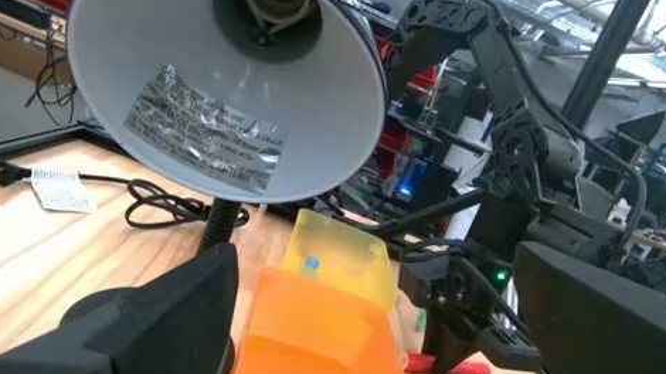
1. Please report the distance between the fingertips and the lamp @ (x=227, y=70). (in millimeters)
The fingertips are 189 mm from the lamp @ (x=227, y=70).
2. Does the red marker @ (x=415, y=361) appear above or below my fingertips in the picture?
In the picture, the red marker @ (x=415, y=361) is below the fingertips.
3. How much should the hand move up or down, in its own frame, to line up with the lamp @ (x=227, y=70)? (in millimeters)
The up/down move of the end effector in its own frame that lines it up with the lamp @ (x=227, y=70) is 29 mm up.
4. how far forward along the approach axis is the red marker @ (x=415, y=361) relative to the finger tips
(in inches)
About 11.6 in along the axis.
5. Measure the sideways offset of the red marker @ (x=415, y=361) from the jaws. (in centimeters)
From here, 6.9 cm to the right.
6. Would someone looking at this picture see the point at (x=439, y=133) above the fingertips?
Yes.
